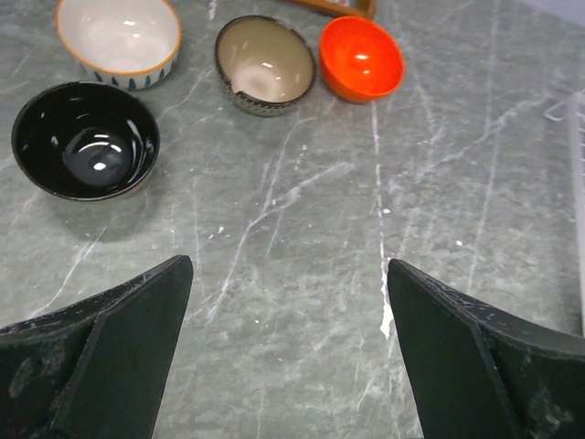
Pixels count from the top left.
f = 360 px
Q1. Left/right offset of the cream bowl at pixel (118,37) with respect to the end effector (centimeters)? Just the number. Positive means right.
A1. -19.1

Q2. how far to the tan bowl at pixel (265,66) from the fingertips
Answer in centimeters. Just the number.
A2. 34.5

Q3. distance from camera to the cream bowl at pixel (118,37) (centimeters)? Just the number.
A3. 38.0

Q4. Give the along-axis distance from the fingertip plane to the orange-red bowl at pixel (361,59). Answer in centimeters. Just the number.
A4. 38.1

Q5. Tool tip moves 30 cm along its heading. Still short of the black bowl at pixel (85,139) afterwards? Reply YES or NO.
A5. NO

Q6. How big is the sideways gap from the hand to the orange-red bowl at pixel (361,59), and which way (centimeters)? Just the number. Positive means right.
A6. 8.5

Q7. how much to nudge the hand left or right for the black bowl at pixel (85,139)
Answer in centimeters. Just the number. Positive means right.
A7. -20.0

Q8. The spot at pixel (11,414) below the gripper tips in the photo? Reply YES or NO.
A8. YES

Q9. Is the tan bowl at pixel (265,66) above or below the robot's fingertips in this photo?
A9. above

